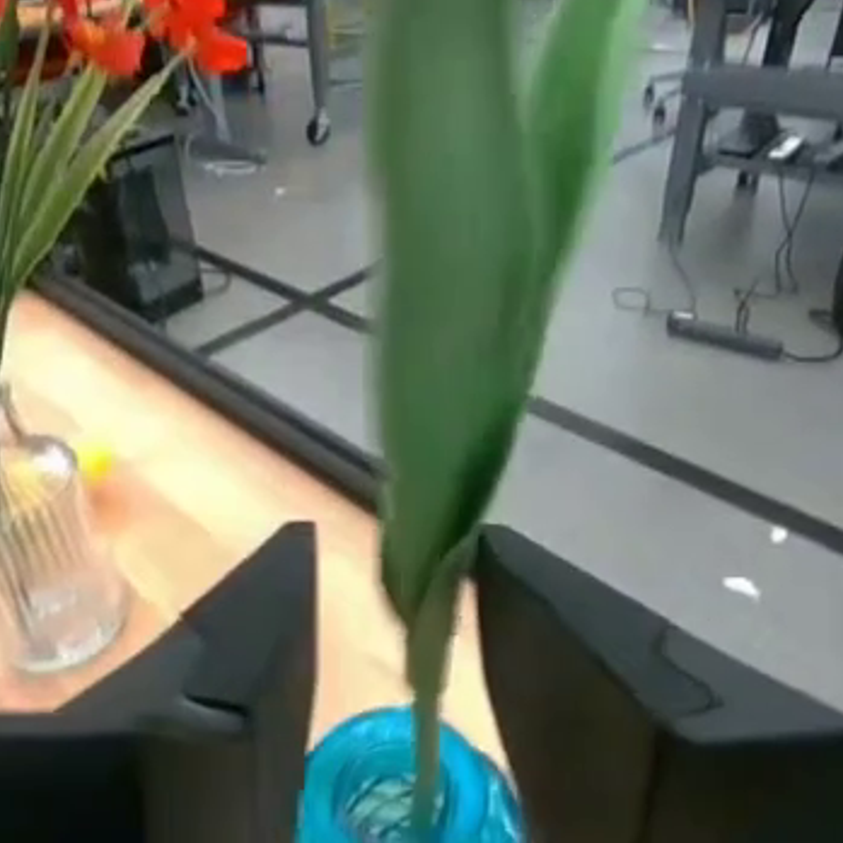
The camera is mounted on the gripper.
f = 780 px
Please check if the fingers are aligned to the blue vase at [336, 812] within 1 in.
nope

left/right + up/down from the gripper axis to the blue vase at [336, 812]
left: 0.009 m, then down: 0.066 m

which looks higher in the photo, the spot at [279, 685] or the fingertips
the fingertips

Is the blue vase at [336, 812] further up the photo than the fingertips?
nope

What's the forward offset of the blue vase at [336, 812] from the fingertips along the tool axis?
0.015 m

